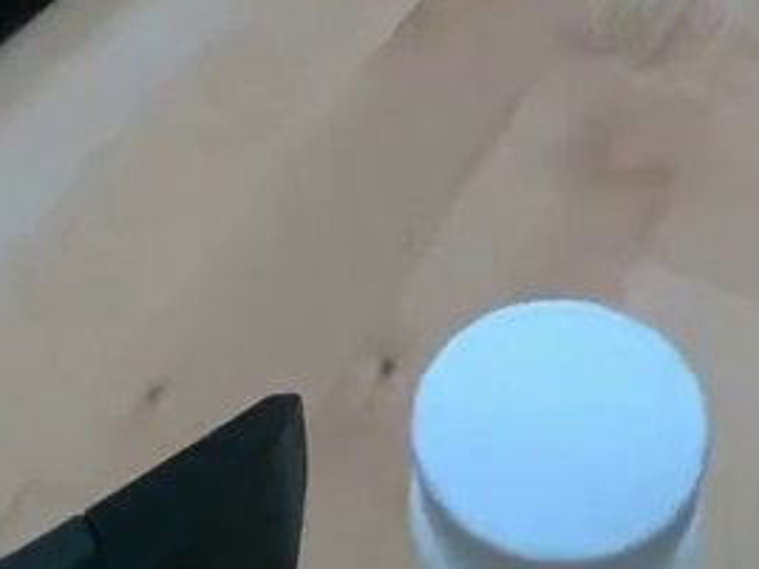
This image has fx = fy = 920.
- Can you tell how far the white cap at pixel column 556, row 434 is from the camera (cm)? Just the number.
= 11
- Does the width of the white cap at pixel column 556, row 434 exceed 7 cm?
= no
